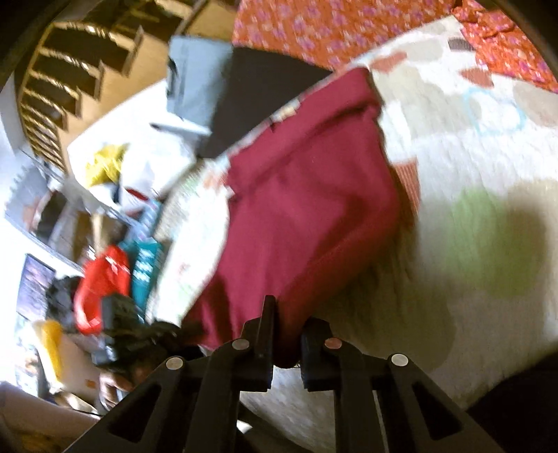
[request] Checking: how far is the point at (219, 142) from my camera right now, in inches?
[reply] 29.6 in
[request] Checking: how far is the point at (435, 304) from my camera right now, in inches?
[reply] 5.0 in
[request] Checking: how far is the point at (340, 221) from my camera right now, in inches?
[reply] 8.3 in
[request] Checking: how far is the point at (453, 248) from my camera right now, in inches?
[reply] 5.1 in
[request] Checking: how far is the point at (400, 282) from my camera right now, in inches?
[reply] 6.1 in
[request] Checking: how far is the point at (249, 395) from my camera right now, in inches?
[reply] 9.2 in
